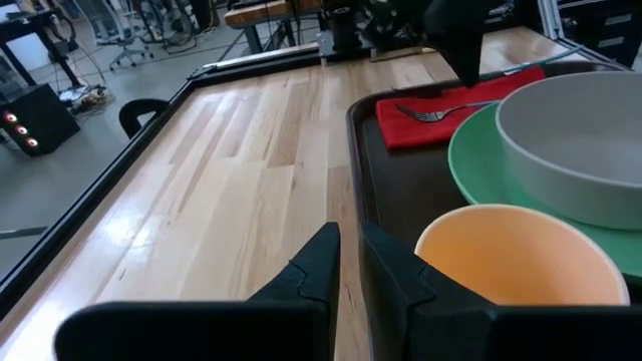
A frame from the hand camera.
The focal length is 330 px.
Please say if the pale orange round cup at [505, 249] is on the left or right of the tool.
Right.
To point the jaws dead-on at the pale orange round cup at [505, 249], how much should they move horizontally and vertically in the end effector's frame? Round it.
Right: 9 cm / down: 4 cm.
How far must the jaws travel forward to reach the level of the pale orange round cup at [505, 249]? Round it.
7 cm.
